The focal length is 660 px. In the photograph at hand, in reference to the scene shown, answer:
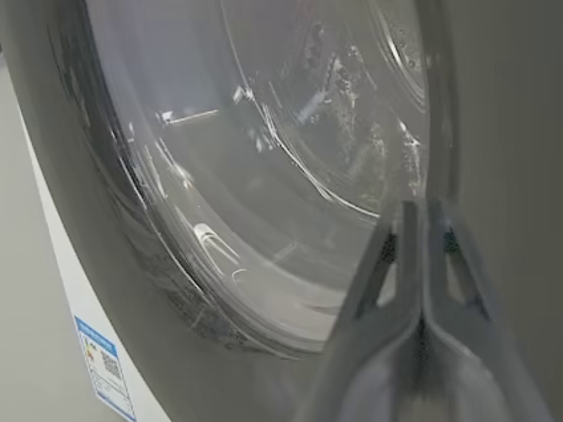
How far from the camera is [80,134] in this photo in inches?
17.41

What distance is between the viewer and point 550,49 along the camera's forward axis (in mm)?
140

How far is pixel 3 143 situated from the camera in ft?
4.18

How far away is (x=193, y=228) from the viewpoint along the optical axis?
0.44 m

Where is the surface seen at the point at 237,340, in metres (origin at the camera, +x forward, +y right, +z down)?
(0.416, -0.025, 0.076)

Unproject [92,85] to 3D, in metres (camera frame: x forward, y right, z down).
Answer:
(0.428, -0.119, -0.081)

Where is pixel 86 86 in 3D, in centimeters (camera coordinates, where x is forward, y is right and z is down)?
(42.9, -12.2, -8.0)

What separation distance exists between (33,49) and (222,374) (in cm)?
23.3

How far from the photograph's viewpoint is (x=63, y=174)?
0.46 m

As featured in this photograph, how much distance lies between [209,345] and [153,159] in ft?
0.40

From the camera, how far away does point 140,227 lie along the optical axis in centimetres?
44.8

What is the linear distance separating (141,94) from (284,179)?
0.349ft

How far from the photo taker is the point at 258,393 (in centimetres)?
38.3

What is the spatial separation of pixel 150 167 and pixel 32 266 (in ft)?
1.93

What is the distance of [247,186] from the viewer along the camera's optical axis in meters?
0.44

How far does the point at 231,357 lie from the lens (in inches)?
16.37
